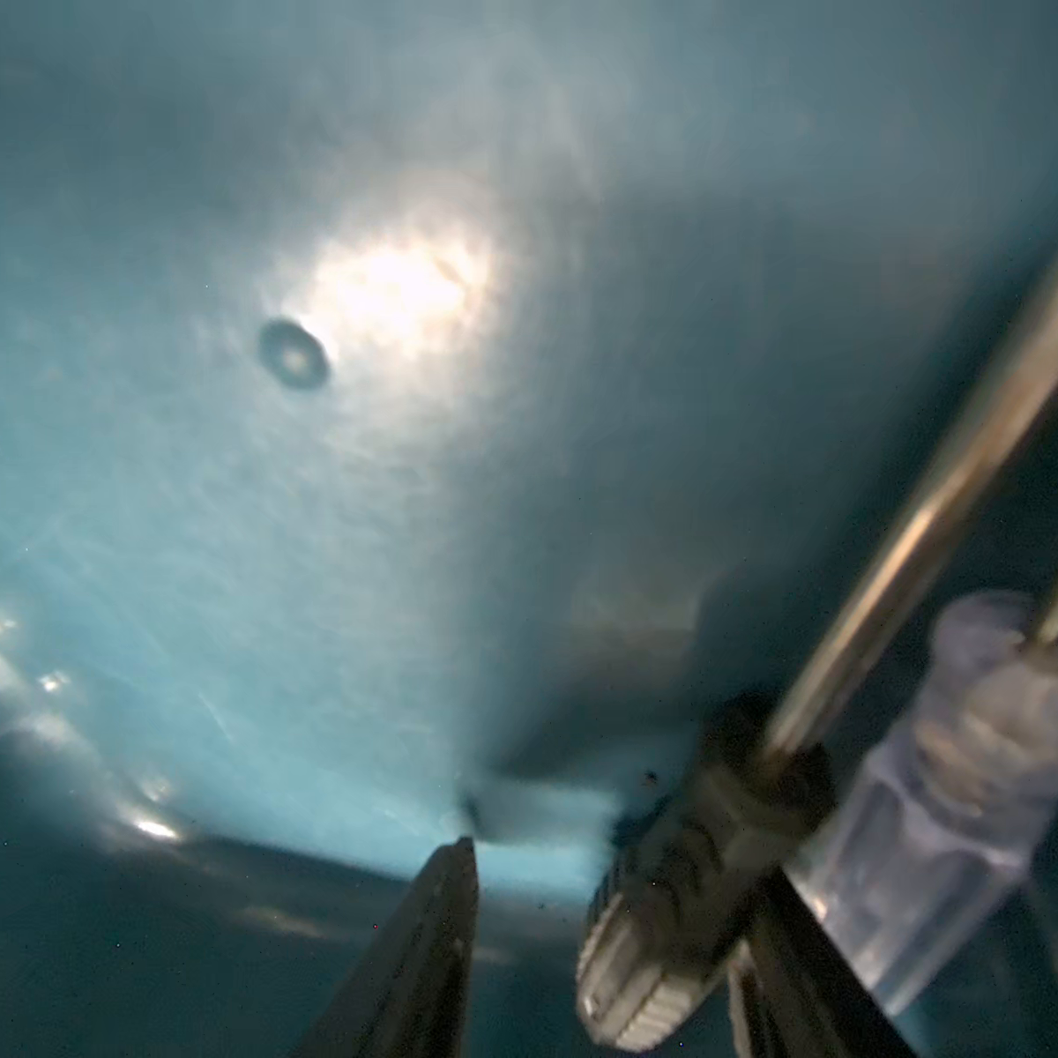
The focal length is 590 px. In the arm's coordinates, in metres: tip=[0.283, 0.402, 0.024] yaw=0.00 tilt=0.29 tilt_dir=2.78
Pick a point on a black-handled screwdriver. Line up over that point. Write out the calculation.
Black-handled screwdriver: at (672, 903)
Going straight down, the gripper lands at: (608, 874)
Gap right in the picture ≈ 0.011 m
Gap up in the picture ≈ 0.010 m, after correcting for the viewing angle (in raw pixels, the point is below the landing spot)
Picture right, in the arm's axes = (cos(yaw), sin(yaw)) = (cos(0.00), sin(0.00)) = (1.000, 0.000)
Picture up, in the arm's axes = (-sin(yaw), cos(yaw)) = (0.000, 1.000)
Move = gap right × picture right + gap up × picture up = 0.011 × (1.000, 0.000) + 0.010 × (0.000, 1.000) = (0.011, 0.010) m
Goal = tip + move = (0.283, 0.402) + (0.011, 0.010) = (0.294, 0.412) m
Distance to move = √(0.011² + 0.010²) = 0.015 m
Lined up before moving (within 0.02 m)? 0.015 < 0.02, so yes
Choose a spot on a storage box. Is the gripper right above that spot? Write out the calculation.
Storage box: at (219, 475)
Going straight down, the gripper lands at: (608, 874)
Gap right in the picture ≈ -0.042 m
Gap up in the picture ≈ 0.063 m
Picture right, in the arm's axes = (cos(yaw), sin(yaw)) = (cos(0.00), sin(0.00)) = (1.000, 0.000)
Picture up, in the arm's axes = (-sin(yaw), cos(yaw)) = (0.000, 1.000)
Move = gap right × picture right + gap up × picture up = -0.042 × (1.000, 0.000) + 0.063 × (0.000, 1.000) = (-0.042, 0.063) m
Goal = tip + move = (0.283, 0.402) + (-0.042, 0.063) = (0.241, 0.465) m
Distance to move = √((-0.042)² + 0.063²) = 0.076 m
Lined up (within 0.02 m)? 0.076 ≥ 0.02, so no
